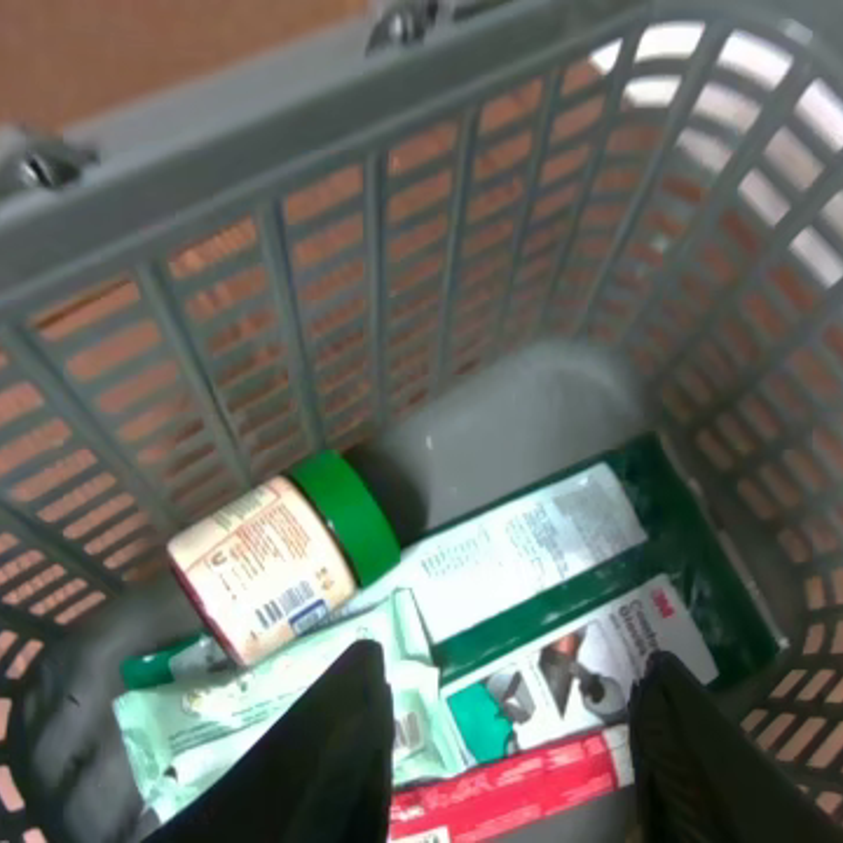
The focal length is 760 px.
<question>Suppose the photo is turned upside down. Does the pale mint packet near [193, 724] end up nearer the bottom than the green-lidded jar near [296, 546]?</question>
<answer>No.</answer>
<question>In a per-half count of items, which half's total, right or left, does the pale mint packet near [193, 724] not add to?</question>
<answer>Right.</answer>
